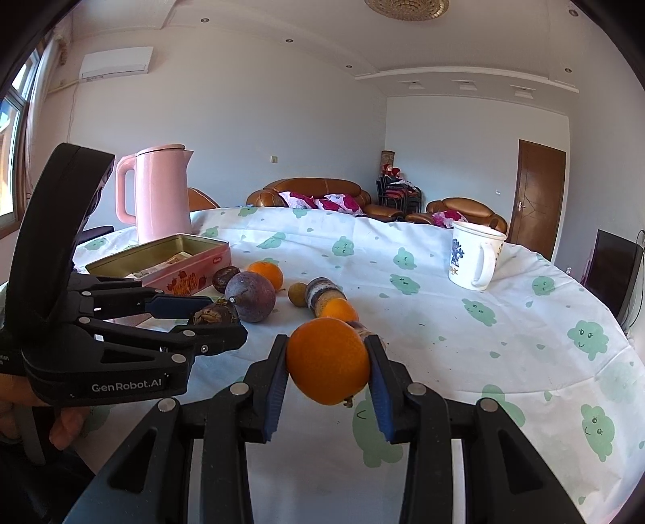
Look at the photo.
Input: Depth reading at the point at <427, 358>?
Output: 201 mm.
Input: Depth reading at the table near <464, 363>?
Output: 191 mm.
Input: Depth reading at the point at <305, 156>?
Output: 3152 mm.
Input: Depth reading at the point at <240, 139>?
Output: 2417 mm.
Input: Depth reading at the point at <232, 170>?
Output: 2498 mm.
